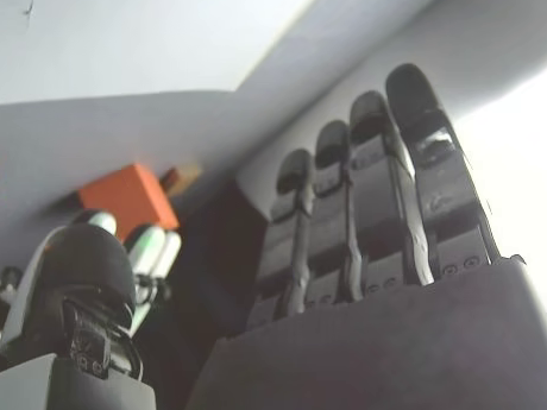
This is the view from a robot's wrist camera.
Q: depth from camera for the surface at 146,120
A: 11.9 inches
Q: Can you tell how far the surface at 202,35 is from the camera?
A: 9.1 inches
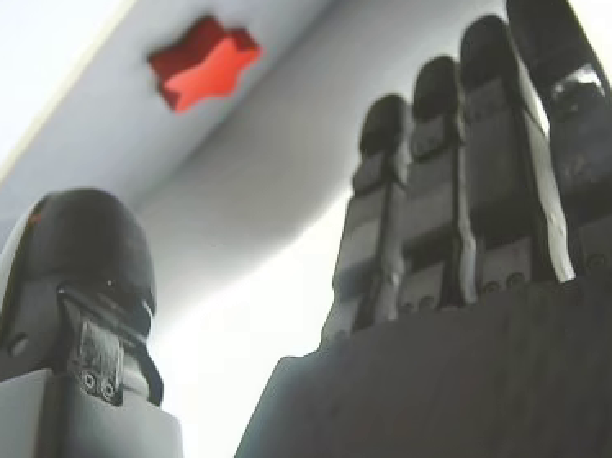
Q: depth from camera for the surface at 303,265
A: 16.3 inches
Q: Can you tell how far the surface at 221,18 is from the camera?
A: 11.3 inches
